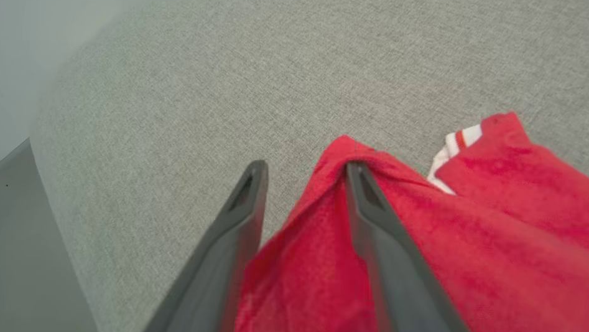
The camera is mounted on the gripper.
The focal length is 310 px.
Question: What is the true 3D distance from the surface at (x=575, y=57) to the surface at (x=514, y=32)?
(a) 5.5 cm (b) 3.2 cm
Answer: b

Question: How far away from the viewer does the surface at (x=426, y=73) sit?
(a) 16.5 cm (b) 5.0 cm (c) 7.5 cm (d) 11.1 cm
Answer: a

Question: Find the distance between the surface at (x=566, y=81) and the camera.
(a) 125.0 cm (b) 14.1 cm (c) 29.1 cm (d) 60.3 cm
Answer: b

